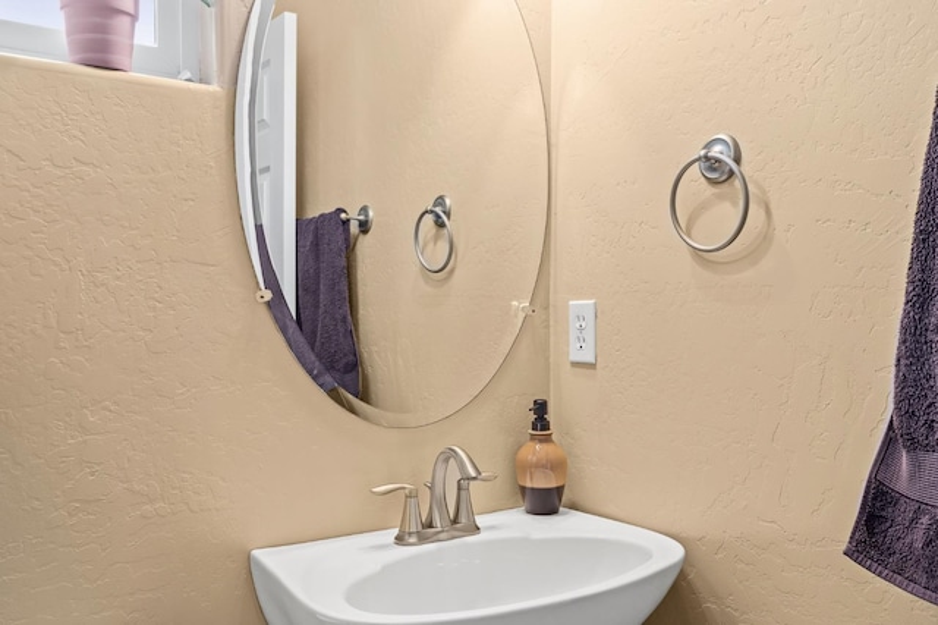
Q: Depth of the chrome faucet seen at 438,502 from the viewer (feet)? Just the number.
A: 7.3
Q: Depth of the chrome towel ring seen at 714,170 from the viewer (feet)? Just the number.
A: 6.9
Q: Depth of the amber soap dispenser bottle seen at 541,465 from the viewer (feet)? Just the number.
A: 7.6
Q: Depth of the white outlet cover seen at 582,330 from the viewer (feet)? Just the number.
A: 7.8
